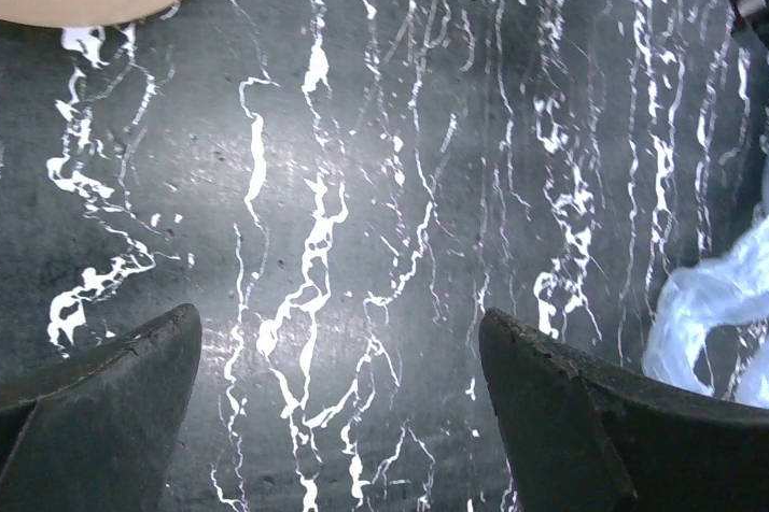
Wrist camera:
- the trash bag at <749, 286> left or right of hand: Right
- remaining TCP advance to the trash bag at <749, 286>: 0.143 meters
